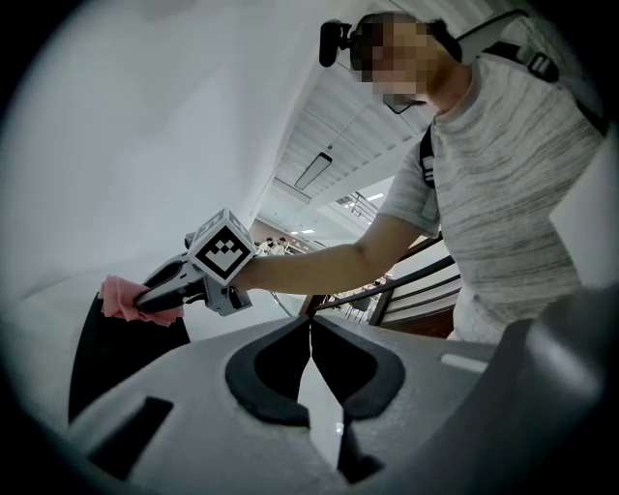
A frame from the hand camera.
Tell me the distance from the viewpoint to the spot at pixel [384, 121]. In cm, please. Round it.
117 centimeters

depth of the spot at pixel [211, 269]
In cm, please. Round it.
16 centimeters

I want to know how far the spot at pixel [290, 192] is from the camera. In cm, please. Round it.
404 centimeters

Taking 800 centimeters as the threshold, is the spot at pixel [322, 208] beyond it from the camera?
No

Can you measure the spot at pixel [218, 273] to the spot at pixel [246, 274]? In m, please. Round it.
0.05 meters

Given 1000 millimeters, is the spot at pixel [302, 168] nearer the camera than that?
No

